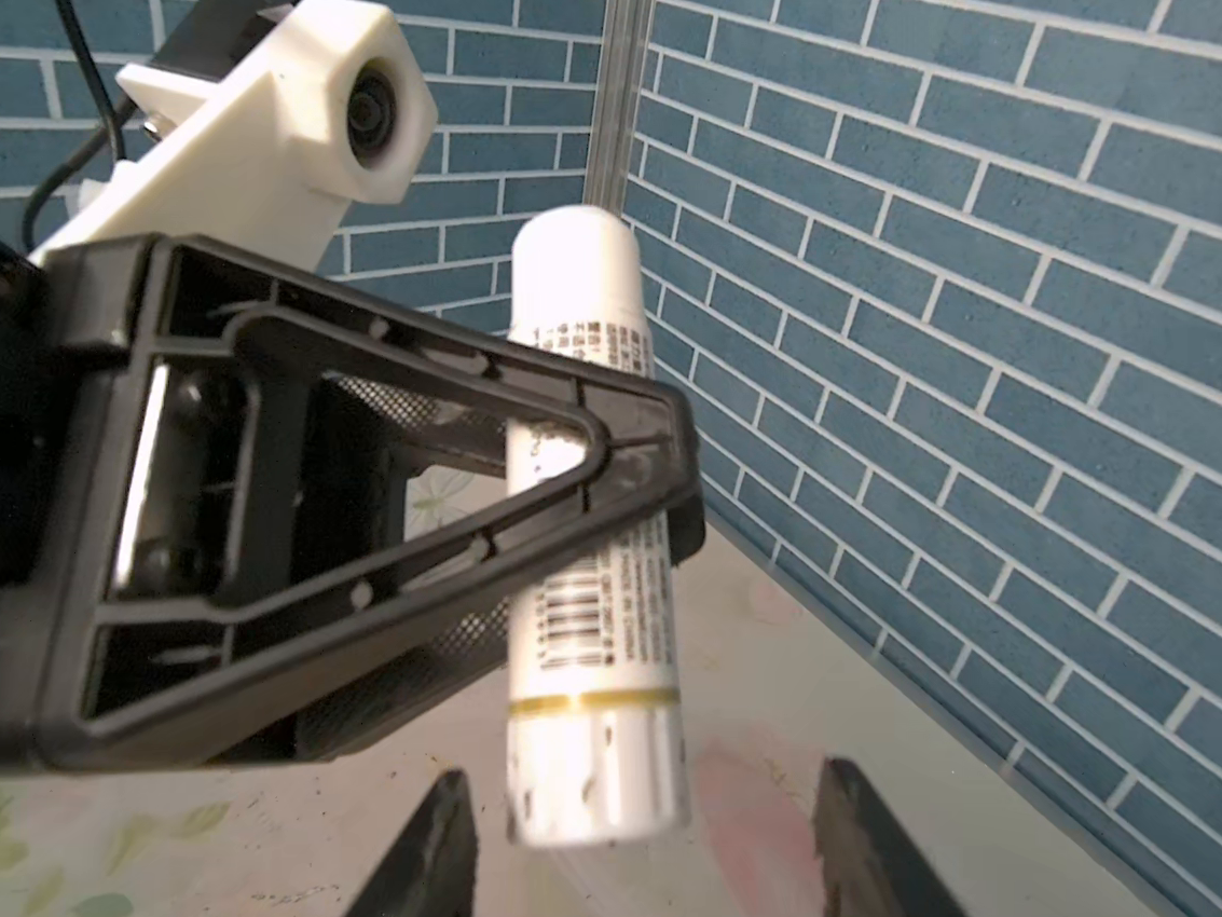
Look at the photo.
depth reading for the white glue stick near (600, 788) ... 9.4 centimetres
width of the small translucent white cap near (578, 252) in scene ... 2.2 centimetres
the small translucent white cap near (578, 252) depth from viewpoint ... 12.4 centimetres
